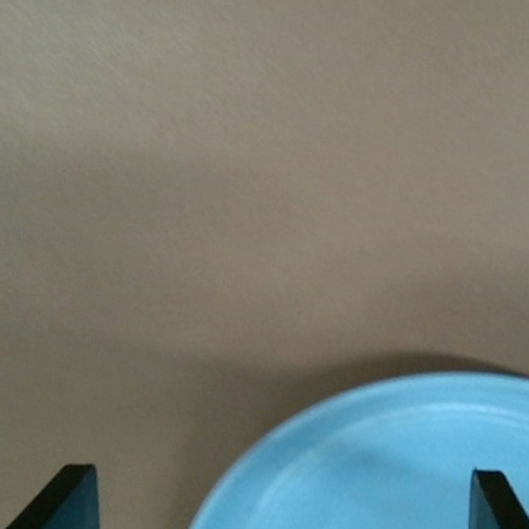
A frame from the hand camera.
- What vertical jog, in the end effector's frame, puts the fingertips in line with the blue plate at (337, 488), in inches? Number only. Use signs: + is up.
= -0.9
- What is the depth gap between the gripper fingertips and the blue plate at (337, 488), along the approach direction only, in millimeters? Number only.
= 54
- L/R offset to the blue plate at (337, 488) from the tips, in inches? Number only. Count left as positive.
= -0.6
